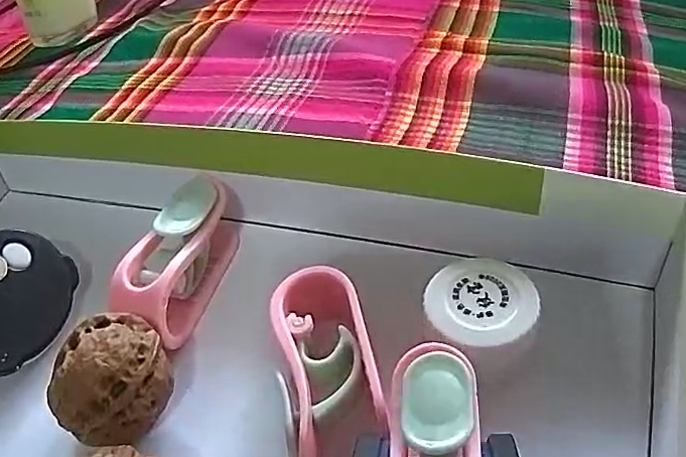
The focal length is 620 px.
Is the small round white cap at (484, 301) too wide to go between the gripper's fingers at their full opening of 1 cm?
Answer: yes
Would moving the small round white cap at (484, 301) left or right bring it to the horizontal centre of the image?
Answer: left
